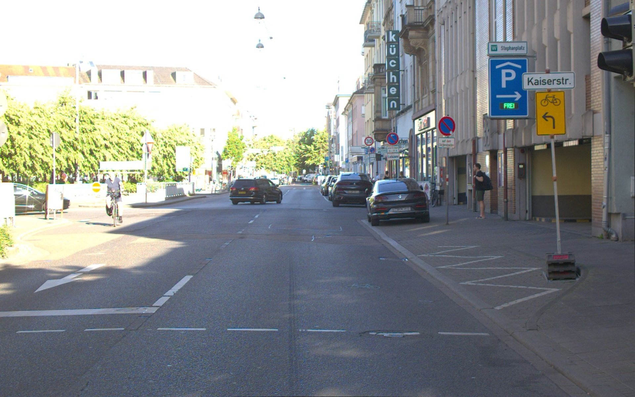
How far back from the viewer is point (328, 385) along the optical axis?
8451 mm

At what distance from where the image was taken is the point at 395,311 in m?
13.2

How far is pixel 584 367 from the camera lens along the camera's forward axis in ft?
31.0

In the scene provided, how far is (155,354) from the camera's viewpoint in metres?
9.76

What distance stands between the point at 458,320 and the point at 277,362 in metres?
3.50

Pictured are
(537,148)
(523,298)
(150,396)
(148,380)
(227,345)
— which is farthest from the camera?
(537,148)

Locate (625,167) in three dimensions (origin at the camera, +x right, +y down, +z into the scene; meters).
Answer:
(6.03, -0.52, 22.01)

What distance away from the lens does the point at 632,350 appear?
9880 mm

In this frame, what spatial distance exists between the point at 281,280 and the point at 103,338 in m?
6.12

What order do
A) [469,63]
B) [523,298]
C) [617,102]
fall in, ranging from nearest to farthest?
1. [523,298]
2. [617,102]
3. [469,63]

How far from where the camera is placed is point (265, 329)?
453 inches

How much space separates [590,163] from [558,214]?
179cm

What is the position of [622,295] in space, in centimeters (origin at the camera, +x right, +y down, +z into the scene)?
(361, 118, 1332)

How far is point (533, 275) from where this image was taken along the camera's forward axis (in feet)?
56.1

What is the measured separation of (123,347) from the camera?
33.5 feet

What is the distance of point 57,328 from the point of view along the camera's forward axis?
11.5 meters

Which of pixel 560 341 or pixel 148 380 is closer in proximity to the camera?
pixel 148 380

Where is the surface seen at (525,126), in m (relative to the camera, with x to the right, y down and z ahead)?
(6.18, -2.00, 33.32)

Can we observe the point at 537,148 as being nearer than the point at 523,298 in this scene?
No

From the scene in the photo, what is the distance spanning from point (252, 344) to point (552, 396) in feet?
10.3

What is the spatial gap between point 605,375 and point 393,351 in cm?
196

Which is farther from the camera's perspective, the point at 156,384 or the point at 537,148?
the point at 537,148

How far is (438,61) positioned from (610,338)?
45121 millimetres
